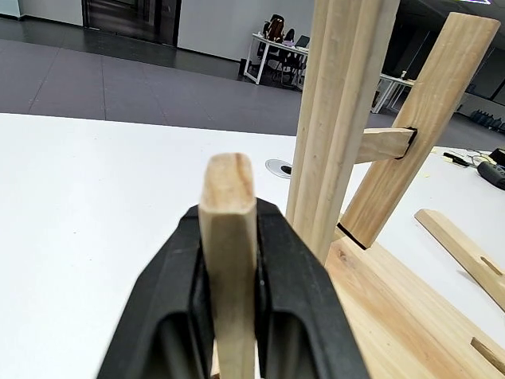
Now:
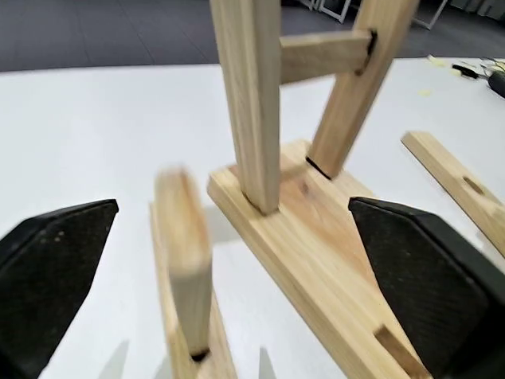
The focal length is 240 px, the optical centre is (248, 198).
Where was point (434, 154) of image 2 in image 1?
[449, 232]
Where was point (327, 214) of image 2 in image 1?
[369, 285]
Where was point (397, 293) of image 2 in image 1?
on the gripper
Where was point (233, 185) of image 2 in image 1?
hidden
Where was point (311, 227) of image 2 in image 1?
[357, 298]
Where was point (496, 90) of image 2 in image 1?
[485, 178]
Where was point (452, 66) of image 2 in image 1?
[444, 154]
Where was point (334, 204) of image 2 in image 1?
[373, 275]
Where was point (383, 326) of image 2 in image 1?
out of view
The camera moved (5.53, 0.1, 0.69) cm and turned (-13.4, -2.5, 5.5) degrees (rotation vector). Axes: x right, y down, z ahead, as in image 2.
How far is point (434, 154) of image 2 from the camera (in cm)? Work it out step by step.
Same point in image 1: (449, 232)
Lens distortion: small
Without the rotation = (449, 232) rotated by (13.4, 2.5, -5.5) degrees = (468, 155)
Disparity in x = 468 - 434 = 34 px
Pixels from centre = 468 - 248 = 220 px
Depth = (focal length × move right - pixels from centre × move ahead) / disparity = (240 × 5.53 - 220 × 0.69) / 34 = (1327.2 - 151.8) / 34 = 1175.4 / 34 = 34.6 cm
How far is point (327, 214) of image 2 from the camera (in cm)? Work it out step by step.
Same point in image 1: (369, 285)
Lens distortion: small
Without the rotation = (369, 285) rotated by (13.4, 2.5, -5.5) degrees = (381, 215)
Disparity in x = 381 - 327 = 54 px
Pixels from centre = 381 - 248 = 133 px
Depth = (focal length × move right - pixels from centre × move ahead) / disparity = (240 × 5.53 - 133 × 0.69) / 54 = (1327.2 - 91.77) / 54 = 1235.43 / 54 = 22.9 cm
